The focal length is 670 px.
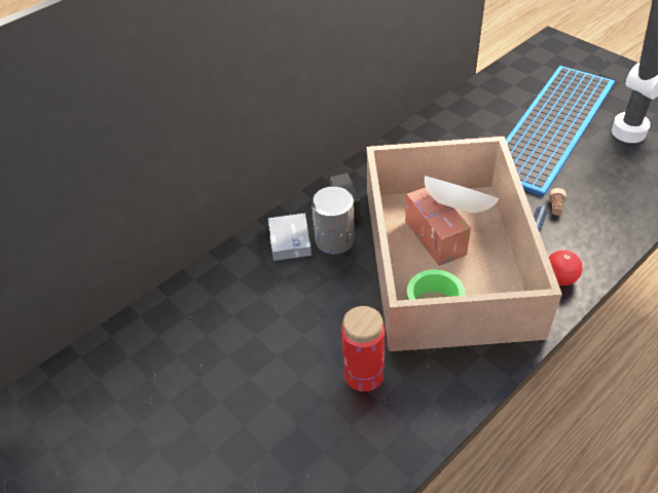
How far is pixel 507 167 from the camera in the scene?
122.3cm

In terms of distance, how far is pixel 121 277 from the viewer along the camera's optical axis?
4.756ft

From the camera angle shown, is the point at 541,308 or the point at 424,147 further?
the point at 424,147

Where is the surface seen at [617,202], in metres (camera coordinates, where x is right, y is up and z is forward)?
(0.559, 0.085, 1.307)

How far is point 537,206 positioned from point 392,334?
0.45 meters

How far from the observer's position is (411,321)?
3.437ft

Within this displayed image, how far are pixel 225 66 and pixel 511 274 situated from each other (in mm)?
686

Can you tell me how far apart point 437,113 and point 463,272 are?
0.47 meters

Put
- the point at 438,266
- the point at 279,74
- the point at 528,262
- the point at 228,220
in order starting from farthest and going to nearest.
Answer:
the point at 228,220 > the point at 279,74 > the point at 438,266 > the point at 528,262

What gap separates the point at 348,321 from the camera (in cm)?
96.6

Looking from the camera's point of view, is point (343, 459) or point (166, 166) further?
point (166, 166)

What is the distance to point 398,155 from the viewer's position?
1.28m

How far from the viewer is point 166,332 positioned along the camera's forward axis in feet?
3.79

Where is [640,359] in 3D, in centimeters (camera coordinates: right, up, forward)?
(89.9, -32.8, 194.8)

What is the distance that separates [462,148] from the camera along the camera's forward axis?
1.27 meters

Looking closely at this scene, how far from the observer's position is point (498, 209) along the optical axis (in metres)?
1.31

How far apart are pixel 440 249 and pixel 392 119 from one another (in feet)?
2.50
